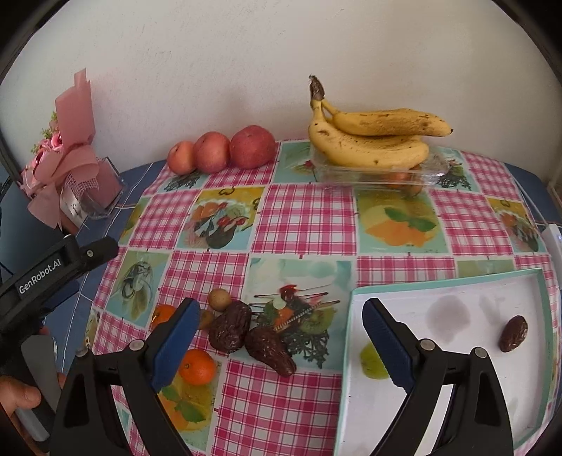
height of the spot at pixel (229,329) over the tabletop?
0.026 meters
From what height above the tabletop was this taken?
0.211 meters
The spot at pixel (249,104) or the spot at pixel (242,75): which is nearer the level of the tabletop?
the spot at pixel (249,104)
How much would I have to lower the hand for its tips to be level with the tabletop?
0.085 meters
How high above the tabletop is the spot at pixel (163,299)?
0.000 meters
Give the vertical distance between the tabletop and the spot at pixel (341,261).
0.000 meters
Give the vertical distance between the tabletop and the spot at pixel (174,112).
0.103 meters
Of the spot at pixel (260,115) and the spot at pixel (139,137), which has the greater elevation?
the spot at pixel (139,137)
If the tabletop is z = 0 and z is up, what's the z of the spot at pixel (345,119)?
0.081 meters
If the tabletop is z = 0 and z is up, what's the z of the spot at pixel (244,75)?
0.135 meters
